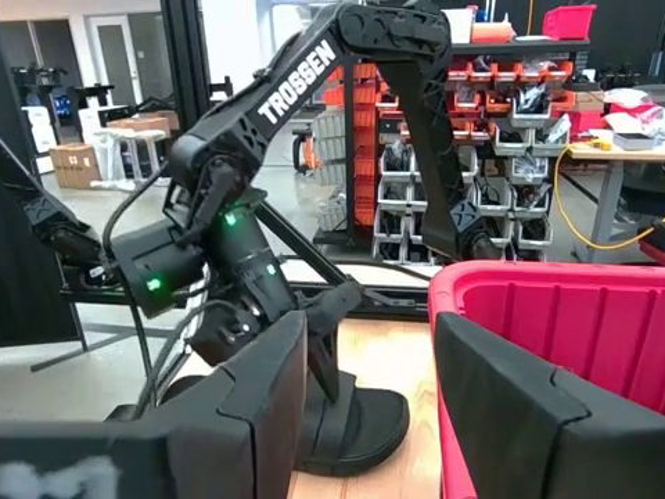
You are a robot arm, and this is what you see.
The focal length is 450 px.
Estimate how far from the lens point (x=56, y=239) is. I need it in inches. 26.6 inches
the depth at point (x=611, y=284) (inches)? 12.7 inches
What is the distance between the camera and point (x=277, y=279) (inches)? 16.0 inches
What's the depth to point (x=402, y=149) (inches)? 85.2 inches
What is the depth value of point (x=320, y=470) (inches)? 16.3 inches
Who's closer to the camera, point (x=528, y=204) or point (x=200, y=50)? point (x=200, y=50)
